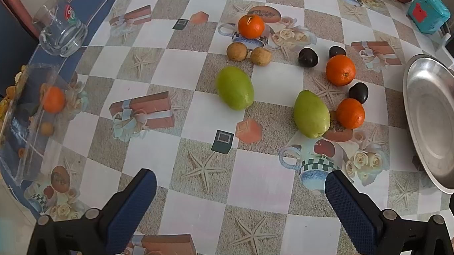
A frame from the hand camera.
Looking through the camera, how would the green fruit located at [311, 114] have to move, left/right, up/down and forward/back, to end up at the small orange located at [251, 26]? -> Left 5.8 cm; up 11.6 cm; forward 5.5 cm.
If the gripper fingers can only open to 6 cm, is the small orange located at [251, 26] narrow enough to fit between them? Return a boolean. -> True
